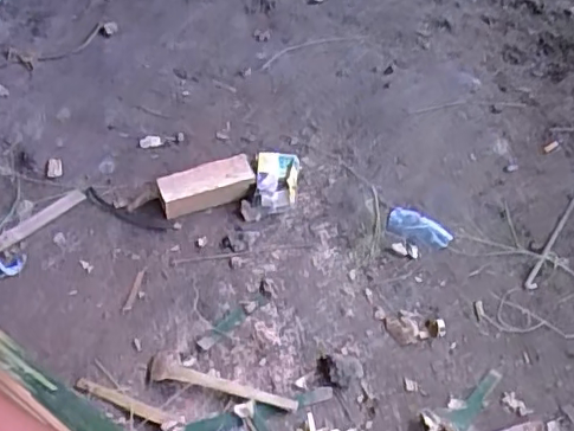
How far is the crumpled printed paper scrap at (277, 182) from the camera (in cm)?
93.9
